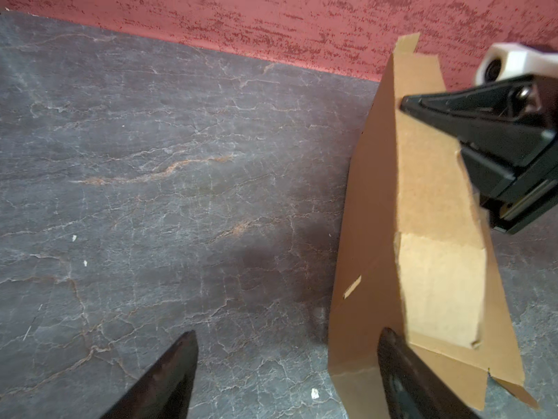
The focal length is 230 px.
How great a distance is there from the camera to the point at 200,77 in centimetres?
39.4

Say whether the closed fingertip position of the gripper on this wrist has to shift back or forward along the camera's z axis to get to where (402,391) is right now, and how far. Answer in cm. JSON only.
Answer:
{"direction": "back", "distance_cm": 1.8}

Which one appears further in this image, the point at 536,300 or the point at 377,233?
the point at 536,300

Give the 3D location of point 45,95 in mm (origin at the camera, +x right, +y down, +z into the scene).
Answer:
(-305, -140, 318)

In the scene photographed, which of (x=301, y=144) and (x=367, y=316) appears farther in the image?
(x=301, y=144)

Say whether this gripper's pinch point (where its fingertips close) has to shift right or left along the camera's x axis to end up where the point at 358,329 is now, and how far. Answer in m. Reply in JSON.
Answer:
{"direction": "right", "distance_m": 0.045}

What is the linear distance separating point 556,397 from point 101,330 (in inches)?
17.39

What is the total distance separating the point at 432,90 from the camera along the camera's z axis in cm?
17.8

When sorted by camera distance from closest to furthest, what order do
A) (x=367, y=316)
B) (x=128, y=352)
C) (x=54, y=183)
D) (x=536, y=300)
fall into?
(x=367, y=316)
(x=128, y=352)
(x=54, y=183)
(x=536, y=300)

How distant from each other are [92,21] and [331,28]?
432mm

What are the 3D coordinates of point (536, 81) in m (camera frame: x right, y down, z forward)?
(0.157, -0.073, 0.137)

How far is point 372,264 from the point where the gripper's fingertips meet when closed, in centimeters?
6.5

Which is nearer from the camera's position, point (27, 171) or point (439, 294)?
point (439, 294)

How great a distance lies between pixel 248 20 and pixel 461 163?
1.486ft

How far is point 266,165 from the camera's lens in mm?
323

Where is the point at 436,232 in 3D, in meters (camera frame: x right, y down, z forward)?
(0.073, 0.010, 0.106)

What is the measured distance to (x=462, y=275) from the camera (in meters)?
0.10

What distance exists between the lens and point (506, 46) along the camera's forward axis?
185mm

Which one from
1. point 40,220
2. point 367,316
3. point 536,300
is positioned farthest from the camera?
point 536,300

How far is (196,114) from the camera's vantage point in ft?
1.14

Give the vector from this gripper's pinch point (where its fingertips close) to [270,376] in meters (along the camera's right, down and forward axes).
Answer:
(-0.010, 0.083, 0.109)

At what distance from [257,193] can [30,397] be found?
0.24 m

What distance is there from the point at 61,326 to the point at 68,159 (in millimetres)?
174

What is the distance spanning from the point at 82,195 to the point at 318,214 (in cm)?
26.1

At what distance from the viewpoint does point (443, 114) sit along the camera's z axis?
14.5 cm

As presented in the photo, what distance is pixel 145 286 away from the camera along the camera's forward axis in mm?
223

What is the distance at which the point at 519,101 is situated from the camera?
14.1cm
